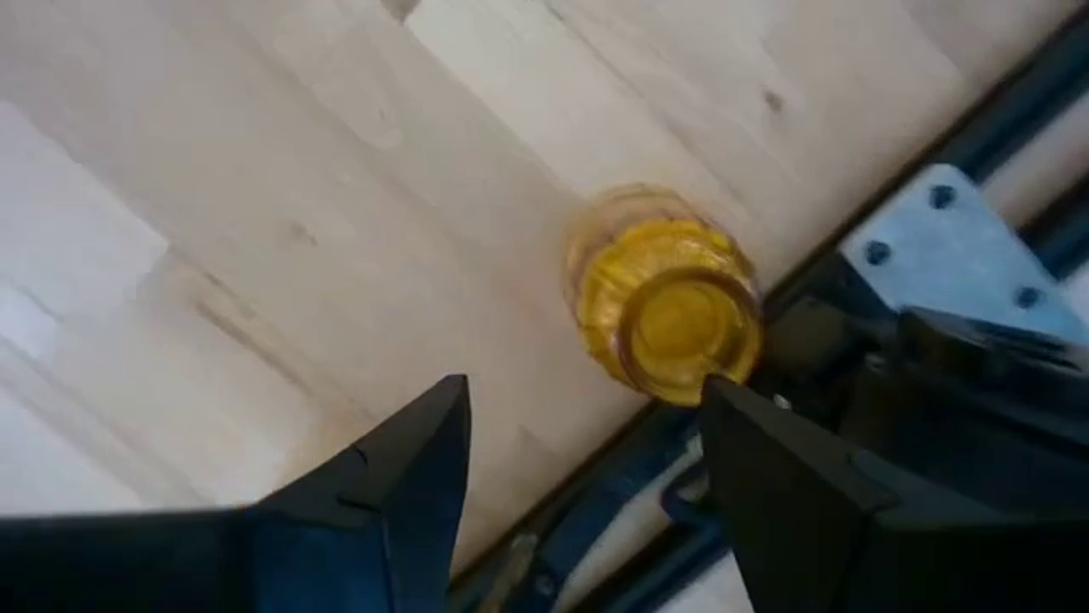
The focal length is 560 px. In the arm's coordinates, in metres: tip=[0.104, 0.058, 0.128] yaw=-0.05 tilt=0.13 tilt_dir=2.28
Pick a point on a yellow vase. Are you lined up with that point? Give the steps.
Yellow vase: at (667, 310)
Spot straight below the gripper: (600, 268)
Offset right in the image: about 0.017 m
Offset up in the image: about 0.008 m (measured parallel to the ground, though from here the point appears below the landing spot)
Image right, in the arm's axes = (cos(yaw), sin(yaw)) = (cos(-0.05), sin(-0.05)) = (0.999, -0.050)
Image up, in the arm's axes = (-sin(yaw), cos(yaw)) = (0.050, 0.999)
Move = offset right * image right + offset up * image up = 0.017 * (0.999, -0.050) + 0.008 * (0.050, 0.999) = (0.017, 0.007) m
New position = tip + move = (0.104, 0.058) + (0.017, 0.007) = (0.121, 0.065) m
Length of the move = sqrt(0.017^2 + 0.007^2) = 0.018 m
Lined up (within 0.02 m)? 0.018 < 0.02, so yes
